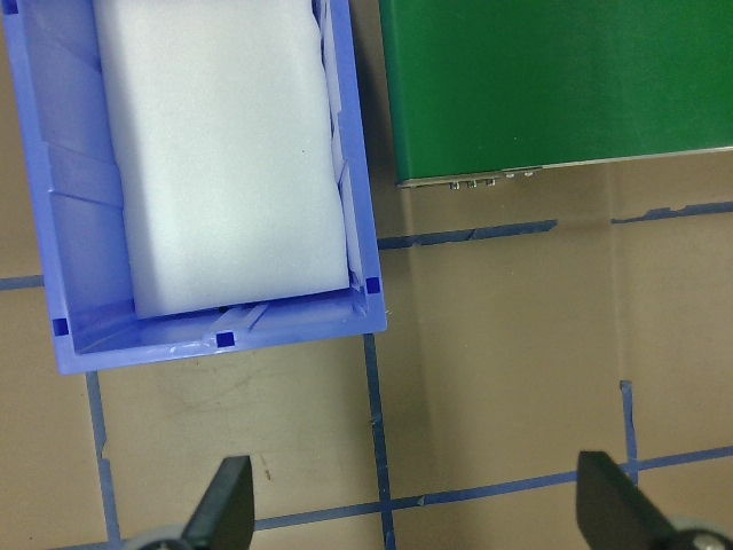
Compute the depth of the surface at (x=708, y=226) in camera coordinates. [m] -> Around 0.498 m.
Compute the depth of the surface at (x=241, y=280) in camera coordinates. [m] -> Around 0.425 m.
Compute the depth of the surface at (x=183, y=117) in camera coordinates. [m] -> Around 0.415 m.
